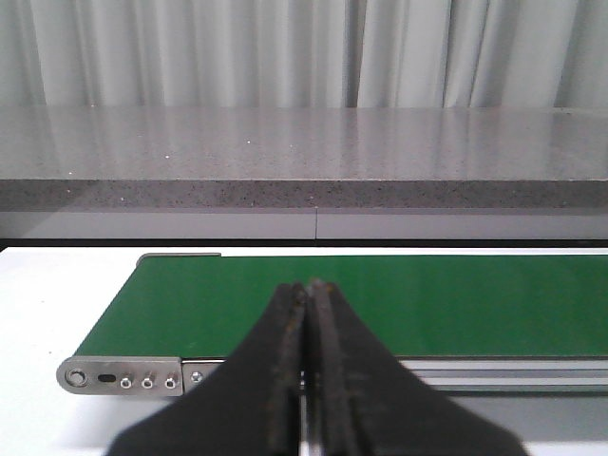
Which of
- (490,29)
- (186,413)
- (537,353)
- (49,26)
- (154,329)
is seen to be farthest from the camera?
(490,29)

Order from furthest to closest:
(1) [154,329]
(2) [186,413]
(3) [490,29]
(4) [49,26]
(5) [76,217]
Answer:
(3) [490,29] > (4) [49,26] > (5) [76,217] > (1) [154,329] > (2) [186,413]

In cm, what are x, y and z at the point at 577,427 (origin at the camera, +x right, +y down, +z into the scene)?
(19.7, 16.0, 33.9)

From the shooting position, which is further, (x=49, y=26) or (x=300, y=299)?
(x=49, y=26)

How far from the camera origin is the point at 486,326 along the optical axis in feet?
1.114

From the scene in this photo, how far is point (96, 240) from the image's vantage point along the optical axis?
635 mm

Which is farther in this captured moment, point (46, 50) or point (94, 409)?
point (46, 50)

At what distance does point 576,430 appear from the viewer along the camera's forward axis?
0.337 m

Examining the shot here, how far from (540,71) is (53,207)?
1117mm

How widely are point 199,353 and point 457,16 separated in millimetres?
1049

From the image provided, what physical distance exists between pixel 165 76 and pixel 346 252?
2.118 ft

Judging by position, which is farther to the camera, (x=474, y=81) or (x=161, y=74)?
(x=474, y=81)

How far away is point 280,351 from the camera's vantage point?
84 mm

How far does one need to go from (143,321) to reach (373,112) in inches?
33.20

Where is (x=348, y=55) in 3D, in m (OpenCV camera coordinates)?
(0.105, -0.364, 1.125)

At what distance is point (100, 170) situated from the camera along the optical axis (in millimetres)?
621

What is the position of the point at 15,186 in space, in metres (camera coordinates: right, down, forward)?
(-0.366, -0.026, 0.595)

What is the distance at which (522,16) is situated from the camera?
1112mm

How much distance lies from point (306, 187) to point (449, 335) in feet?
0.995

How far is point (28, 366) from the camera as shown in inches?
15.95

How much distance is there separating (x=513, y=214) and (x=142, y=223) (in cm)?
48.7

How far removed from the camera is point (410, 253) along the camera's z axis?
0.603 meters

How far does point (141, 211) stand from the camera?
613 mm
